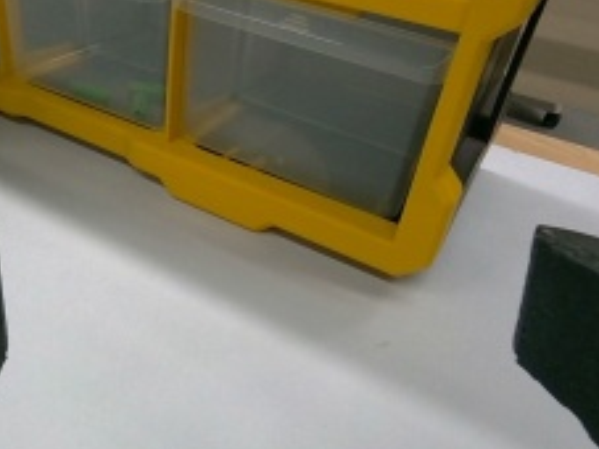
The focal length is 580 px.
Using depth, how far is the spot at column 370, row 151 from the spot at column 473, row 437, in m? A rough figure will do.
0.11 metres
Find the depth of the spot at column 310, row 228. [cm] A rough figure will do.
25 centimetres
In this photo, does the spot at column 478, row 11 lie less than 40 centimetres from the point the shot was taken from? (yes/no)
Yes
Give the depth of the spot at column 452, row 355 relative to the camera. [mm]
228 millimetres
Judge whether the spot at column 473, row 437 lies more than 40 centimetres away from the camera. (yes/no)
No
